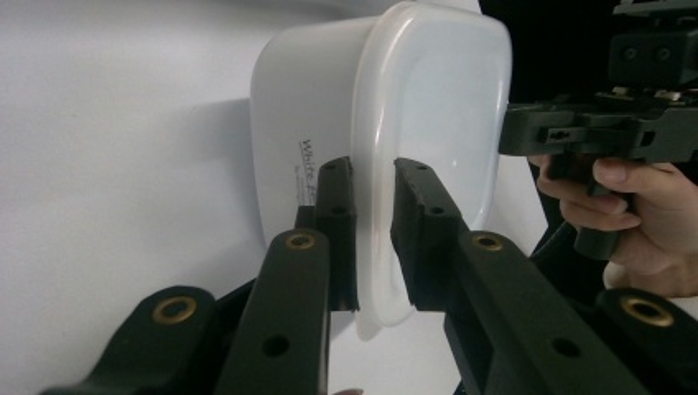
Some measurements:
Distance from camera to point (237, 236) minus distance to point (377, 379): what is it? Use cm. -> -4.8 centimeters.
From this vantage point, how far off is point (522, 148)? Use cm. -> 18.8 centimeters.
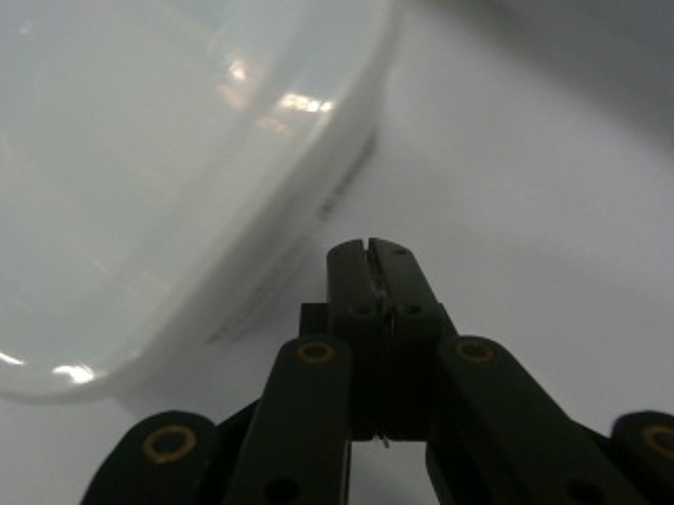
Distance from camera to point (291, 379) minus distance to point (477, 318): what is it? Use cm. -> -6.9 centimeters.
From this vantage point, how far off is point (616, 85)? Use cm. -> 13.8 centimeters.
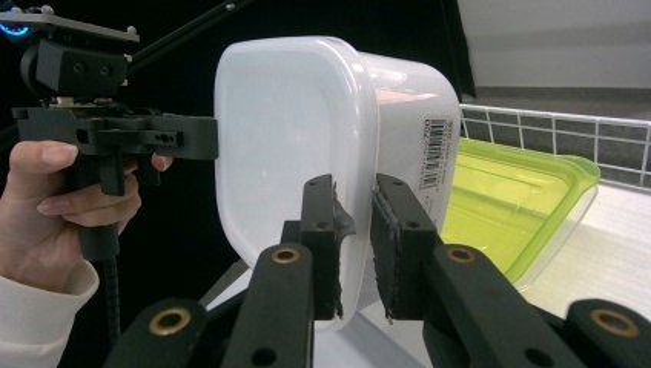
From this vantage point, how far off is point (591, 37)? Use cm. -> 142.0 centimeters.
